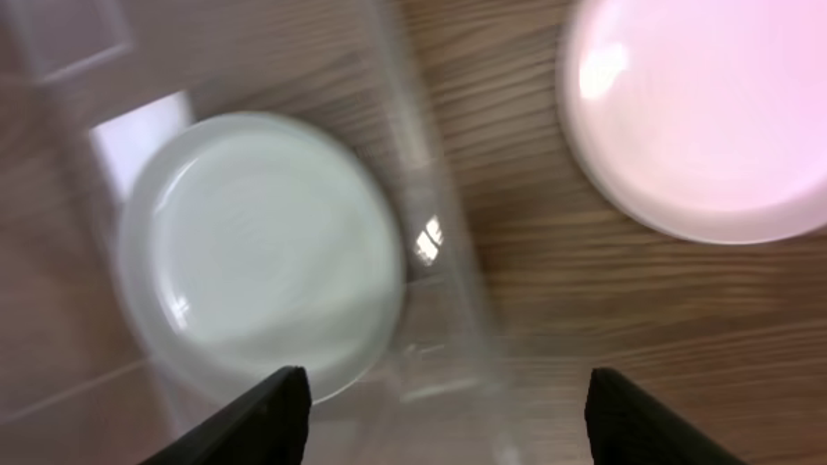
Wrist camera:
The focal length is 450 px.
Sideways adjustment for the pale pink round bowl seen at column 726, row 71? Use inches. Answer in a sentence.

The side-to-side move that centers the gripper on the pale pink round bowl seen at column 726, row 71 is 6.3in to the right.

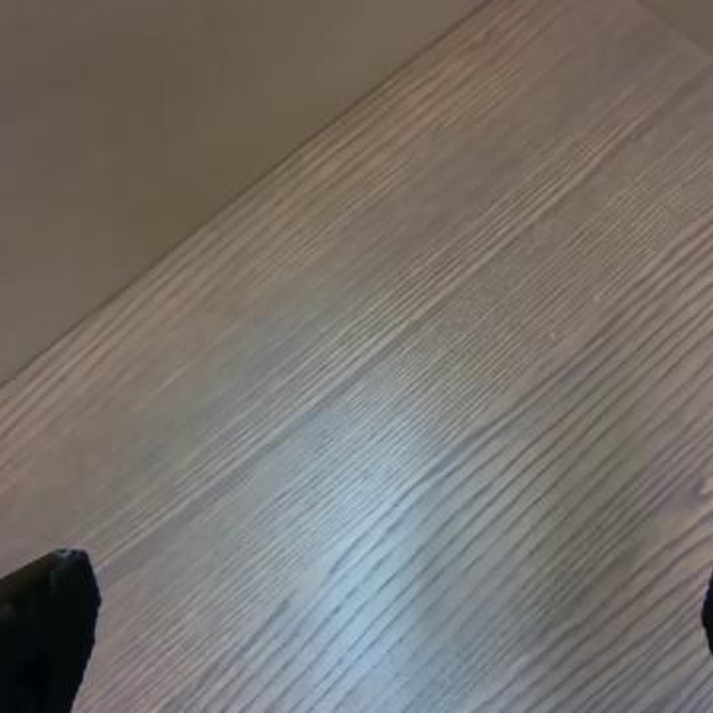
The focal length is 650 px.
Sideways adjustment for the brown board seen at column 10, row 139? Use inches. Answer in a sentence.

The side-to-side move that centers the gripper on the brown board seen at column 10, row 139 is 7.8in to the left.

